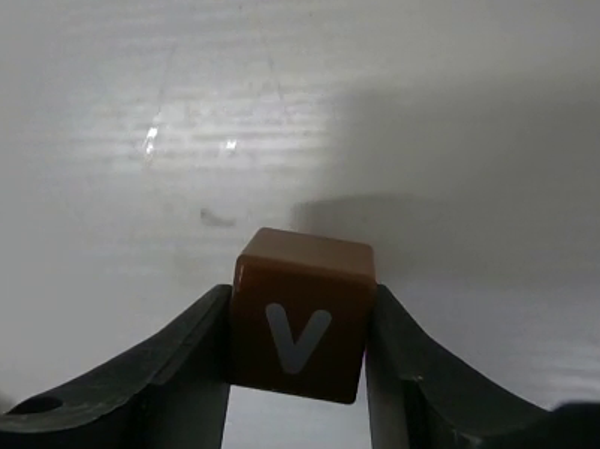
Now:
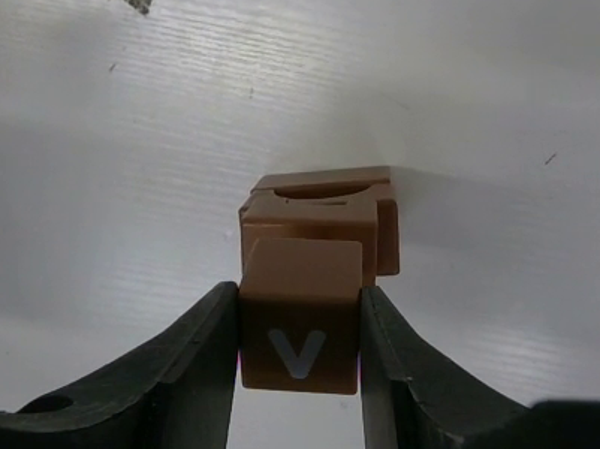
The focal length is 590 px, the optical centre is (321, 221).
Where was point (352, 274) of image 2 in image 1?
moved
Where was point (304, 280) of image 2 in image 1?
moved
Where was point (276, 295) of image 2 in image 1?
moved
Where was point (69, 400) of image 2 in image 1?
on the gripper
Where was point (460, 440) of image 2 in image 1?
on the gripper
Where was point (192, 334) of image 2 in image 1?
on the gripper
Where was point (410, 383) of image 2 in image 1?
on the gripper
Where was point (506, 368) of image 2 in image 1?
out of view
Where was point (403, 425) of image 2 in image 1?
on the gripper
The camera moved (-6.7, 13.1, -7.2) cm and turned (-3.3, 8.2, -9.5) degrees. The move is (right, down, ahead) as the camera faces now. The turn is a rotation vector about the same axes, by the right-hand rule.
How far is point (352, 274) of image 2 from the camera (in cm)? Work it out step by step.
In image 1: it moved, so can't triangulate
Estimated depth: about 14.8 cm
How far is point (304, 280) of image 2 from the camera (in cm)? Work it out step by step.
In image 1: it moved, so can't triangulate
Estimated depth: about 14.5 cm
